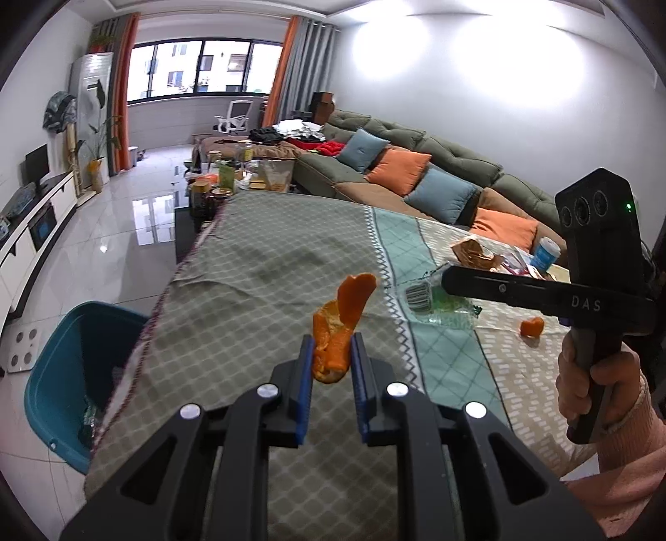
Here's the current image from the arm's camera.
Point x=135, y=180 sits 2.088 m from the camera.
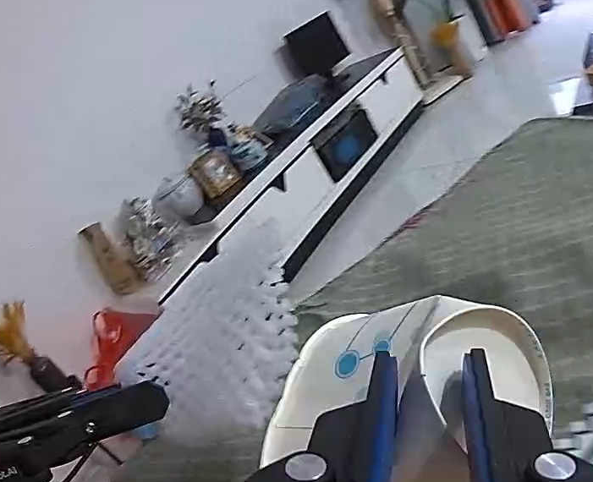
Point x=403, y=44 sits 3.007 m from the camera.
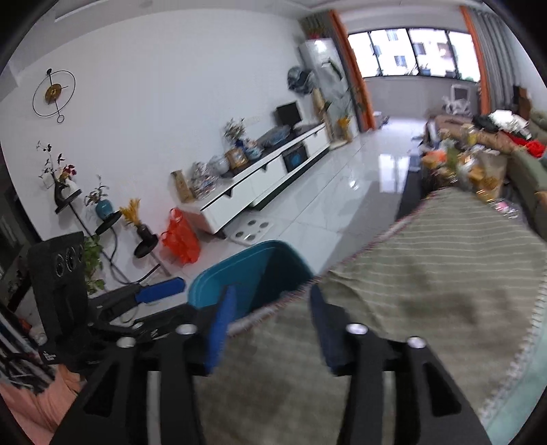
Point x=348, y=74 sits 2.361 m from the camera.
